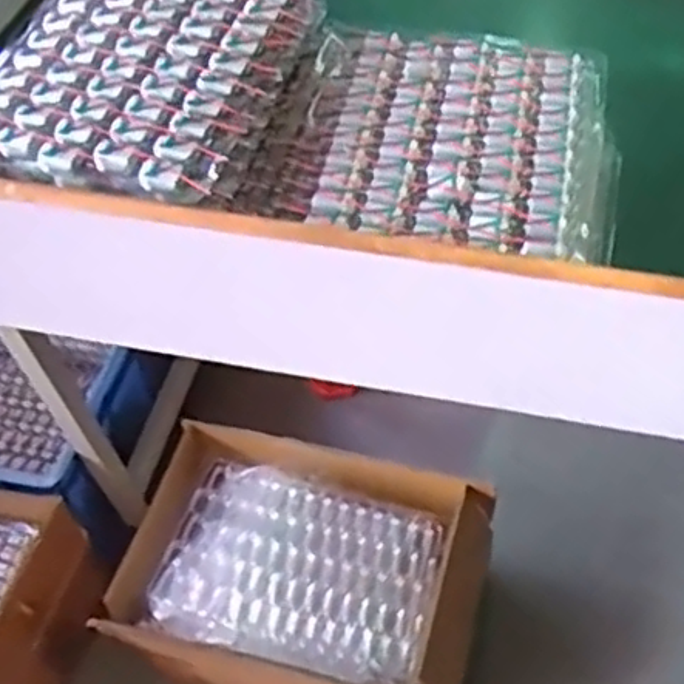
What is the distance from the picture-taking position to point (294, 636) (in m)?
1.017

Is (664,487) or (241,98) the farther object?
(664,487)

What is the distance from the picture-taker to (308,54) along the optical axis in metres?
0.700

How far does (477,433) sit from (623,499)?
246 millimetres

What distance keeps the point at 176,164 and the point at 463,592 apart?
29.43 inches

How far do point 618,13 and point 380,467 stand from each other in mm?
612

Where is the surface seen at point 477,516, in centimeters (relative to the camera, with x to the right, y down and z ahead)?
(17.5, 22.3, 110.3)

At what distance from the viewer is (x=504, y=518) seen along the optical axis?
138.4 cm

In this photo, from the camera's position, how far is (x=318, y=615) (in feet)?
3.374

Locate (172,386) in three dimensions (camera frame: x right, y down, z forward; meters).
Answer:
(-0.254, 0.068, 1.358)

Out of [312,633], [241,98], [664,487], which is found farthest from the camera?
[664,487]

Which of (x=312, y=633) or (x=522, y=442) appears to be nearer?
(x=312, y=633)

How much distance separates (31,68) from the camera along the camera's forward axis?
0.633m

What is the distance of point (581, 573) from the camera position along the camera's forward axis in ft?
4.391

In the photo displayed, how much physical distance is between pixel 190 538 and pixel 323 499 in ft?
0.541

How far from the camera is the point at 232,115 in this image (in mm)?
587

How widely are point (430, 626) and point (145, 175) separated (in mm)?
681

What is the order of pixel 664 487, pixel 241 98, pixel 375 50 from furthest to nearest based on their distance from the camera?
pixel 664 487, pixel 375 50, pixel 241 98

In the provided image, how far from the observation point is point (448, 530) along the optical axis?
1.071 metres

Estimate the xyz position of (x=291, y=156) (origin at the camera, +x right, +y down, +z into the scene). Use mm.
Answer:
(-34, -129, 618)

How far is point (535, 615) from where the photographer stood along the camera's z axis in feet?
4.451

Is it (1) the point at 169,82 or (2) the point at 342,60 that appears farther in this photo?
(2) the point at 342,60

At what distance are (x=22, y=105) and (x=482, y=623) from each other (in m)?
1.068
